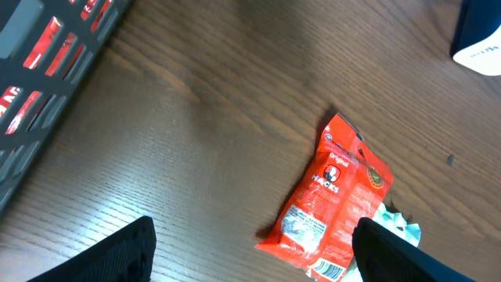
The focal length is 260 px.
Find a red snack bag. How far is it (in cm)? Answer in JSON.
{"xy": [343, 187], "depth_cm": 26.3}
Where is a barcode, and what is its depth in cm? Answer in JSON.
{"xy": [326, 269], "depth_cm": 26.9}
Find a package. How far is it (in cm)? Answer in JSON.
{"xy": [51, 30], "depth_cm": 11.4}
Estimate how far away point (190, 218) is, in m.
0.26
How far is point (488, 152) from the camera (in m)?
0.37
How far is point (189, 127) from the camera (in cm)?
25.2
